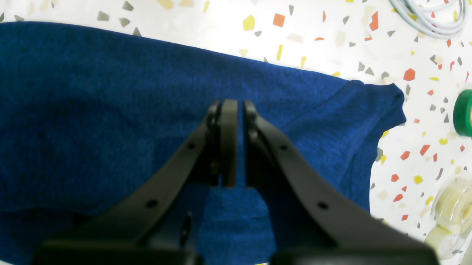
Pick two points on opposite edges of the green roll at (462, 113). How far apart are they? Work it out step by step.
True size ≈ 4.8 cm
Edge pixels: (462, 91), (462, 135)
Apparent size = 135 − 91 = 44 px
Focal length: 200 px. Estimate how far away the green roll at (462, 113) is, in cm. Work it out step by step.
Distance from the camera = focal length × true size ÷ apparent size = 200 × 4.8 ÷ 44 = 21.8 cm
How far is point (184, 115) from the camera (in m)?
0.14
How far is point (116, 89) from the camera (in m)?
0.14
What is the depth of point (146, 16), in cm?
14.9
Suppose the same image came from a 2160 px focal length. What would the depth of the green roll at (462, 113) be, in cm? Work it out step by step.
Distance from the camera = focal length × true size ÷ apparent size = 2160 × 4.8 ÷ 44 = 235.6 cm
